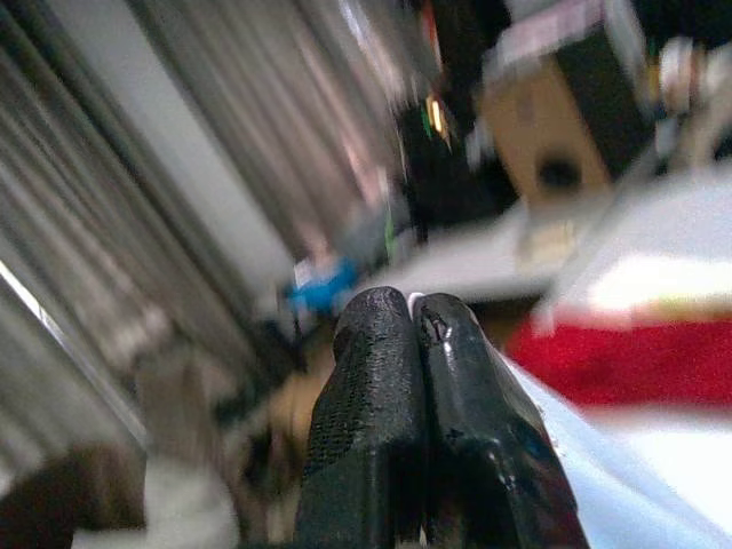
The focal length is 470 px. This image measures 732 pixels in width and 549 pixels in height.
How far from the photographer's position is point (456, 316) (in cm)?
7.9

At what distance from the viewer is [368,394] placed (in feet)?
0.205

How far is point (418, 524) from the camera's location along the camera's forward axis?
6.2 cm

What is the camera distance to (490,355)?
2.78 inches

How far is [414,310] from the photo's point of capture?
0.086 m

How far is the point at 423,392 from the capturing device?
0.066 m

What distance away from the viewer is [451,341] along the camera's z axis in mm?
72

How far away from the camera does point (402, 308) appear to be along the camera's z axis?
0.281 ft

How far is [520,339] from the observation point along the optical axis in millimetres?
684
